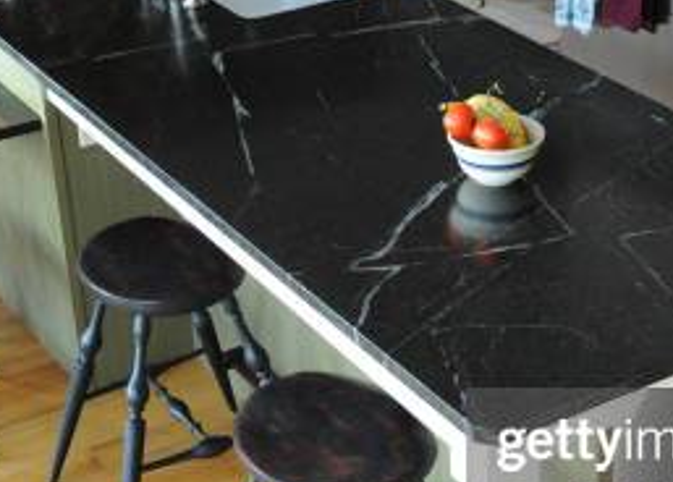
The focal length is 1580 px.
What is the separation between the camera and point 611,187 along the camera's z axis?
9.19ft

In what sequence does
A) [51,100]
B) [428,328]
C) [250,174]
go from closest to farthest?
[428,328], [250,174], [51,100]

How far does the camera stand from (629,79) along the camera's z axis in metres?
5.35

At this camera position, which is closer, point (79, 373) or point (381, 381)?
point (381, 381)

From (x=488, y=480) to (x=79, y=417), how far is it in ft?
5.25

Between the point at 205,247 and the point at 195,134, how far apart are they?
0.86 feet

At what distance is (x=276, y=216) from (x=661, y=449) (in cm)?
79

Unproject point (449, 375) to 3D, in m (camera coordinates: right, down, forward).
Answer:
(0.16, 0.20, 2.30)

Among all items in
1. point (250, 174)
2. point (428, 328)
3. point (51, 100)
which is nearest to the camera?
point (428, 328)

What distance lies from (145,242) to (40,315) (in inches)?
36.7

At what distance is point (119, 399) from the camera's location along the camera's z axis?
3956mm

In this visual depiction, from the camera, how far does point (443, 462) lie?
301cm

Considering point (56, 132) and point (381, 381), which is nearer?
point (381, 381)

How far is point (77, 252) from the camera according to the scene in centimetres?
375

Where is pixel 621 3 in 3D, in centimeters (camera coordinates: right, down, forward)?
(92, -76, 510)

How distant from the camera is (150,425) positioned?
12.5 ft

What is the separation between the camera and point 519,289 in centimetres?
251

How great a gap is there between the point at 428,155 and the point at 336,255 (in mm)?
412

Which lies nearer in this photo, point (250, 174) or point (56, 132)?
point (250, 174)

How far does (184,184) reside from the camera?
2899 mm

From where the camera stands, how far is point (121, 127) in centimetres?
316

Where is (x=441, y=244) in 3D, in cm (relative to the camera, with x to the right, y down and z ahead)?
(18, 1, 265)

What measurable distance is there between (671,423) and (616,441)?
0.96 ft
